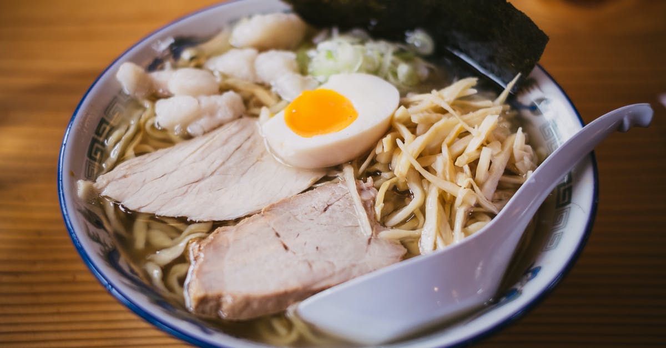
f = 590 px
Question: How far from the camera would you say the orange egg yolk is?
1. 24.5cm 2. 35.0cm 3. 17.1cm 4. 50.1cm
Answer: 1

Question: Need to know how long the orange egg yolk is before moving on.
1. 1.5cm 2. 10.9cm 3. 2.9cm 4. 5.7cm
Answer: 3

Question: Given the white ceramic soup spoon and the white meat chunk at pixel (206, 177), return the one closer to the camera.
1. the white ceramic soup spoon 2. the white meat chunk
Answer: 1

